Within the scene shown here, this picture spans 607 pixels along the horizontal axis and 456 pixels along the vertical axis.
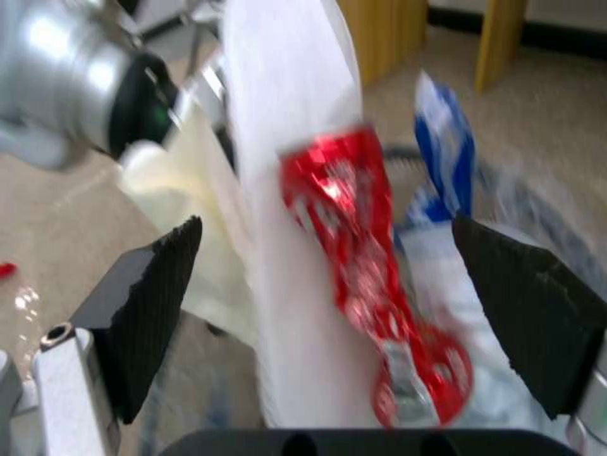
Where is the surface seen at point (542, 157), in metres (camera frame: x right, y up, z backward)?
(0.515, 0.116, -0.661)

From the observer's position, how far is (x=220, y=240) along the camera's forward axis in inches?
7.01

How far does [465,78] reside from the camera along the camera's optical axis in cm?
92.0

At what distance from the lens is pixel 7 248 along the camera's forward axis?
843mm

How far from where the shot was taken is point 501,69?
0.853 metres

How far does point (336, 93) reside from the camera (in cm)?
19.8

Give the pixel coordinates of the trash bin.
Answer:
(525, 208)

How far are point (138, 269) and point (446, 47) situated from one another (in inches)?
48.31

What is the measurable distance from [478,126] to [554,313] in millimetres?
807

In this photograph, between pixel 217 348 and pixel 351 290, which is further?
pixel 217 348

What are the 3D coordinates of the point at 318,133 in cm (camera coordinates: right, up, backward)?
(0.9, 4.5, -19.4)

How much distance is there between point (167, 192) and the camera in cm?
16.8

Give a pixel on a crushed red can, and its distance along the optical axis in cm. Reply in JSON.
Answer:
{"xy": [360, 265], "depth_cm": 14.9}

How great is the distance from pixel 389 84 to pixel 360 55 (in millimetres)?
163

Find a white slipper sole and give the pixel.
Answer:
[288,278]

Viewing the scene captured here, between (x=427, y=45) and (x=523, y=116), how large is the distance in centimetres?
45.7

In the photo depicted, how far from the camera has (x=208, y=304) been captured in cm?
19.4

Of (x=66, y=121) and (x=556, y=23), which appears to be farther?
(x=556, y=23)

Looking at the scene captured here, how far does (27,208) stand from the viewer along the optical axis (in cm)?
95.6

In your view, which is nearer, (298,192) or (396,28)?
(298,192)
